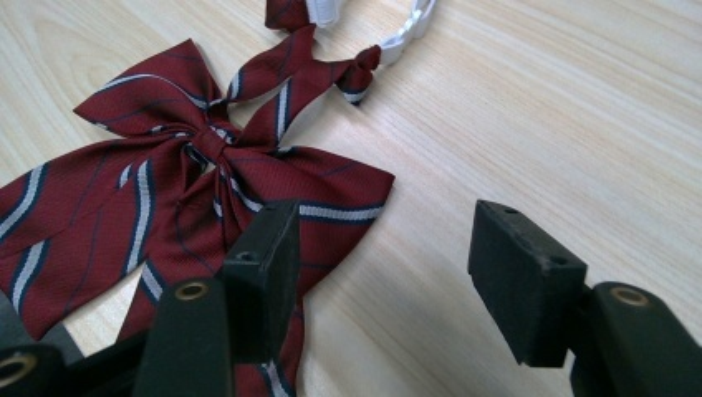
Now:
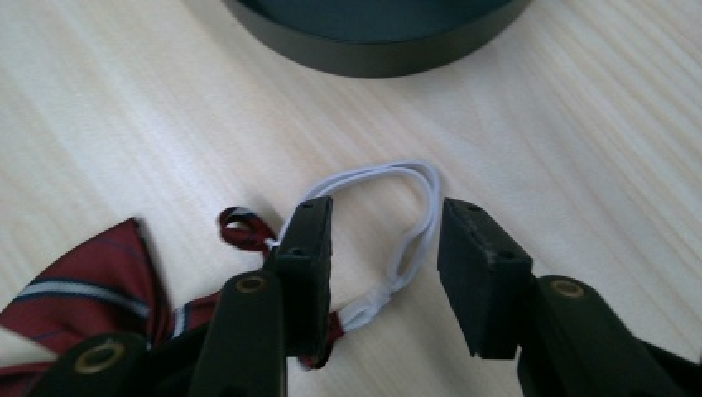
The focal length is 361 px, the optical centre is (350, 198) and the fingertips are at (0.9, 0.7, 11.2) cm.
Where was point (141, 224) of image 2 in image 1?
[196, 48]
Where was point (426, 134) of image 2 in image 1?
out of view
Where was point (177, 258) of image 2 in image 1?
[229, 64]
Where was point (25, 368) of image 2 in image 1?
[96, 148]
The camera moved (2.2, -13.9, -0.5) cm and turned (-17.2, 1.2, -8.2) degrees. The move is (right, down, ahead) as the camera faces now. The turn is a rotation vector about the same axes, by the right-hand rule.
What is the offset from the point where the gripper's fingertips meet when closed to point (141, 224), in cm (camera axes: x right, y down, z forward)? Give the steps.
In image 1: (196, 48)
Lens distortion: small
Without the rotation = (196, 48) rotated by (17.2, -1.2, 8.2) degrees = (190, -133)
Disparity in y = -133 - 224 = -357 px
Pixels from centre = -133 - 198 = -331 px
Depth = (focal length × move down - pixels from centre × move ahead) / disparity = (361 × (-13.9) - (-331) × (-0.5)) / (-357) = (-5017.9 - 165.5) / (-357) = -5183.4 / (-357) = 14.5 cm
Right of the camera = (x - centre x) × depth / focal length = (141 - 350) × 14.5 / 361 = -8.4 cm
Down from the camera = (y - centre y) × depth / focal length = (224 - 198) × 14.5 / 361 = 1.0 cm
Offset = (right, down, depth) - fingertips = (-8.4, 1.0, 14.5) - (0.9, 0.7, 11.2) = (-9.3, 0.3, 3.3) cm
Would the fingertips close on that exact spot? no
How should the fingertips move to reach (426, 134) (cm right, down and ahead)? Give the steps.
In image 1: out of view, so can't triangulate
Depth ≈ 13.9 cm
Right of the camera = (x - centre x) × depth / focal length = (426 - 350) × 13.9 / 361 = 2.9 cm
Down from the camera = (y - centre y) × depth / focal length = (134 - 198) × 13.9 / 361 = -2.5 cm
Offset = (right, down, depth) - fingertips = (2.9, -2.5, 13.9) - (0.9, 0.7, 11.2) = (2.0, -3.2, 2.7) cm
Would the fingertips close on that exact spot? no
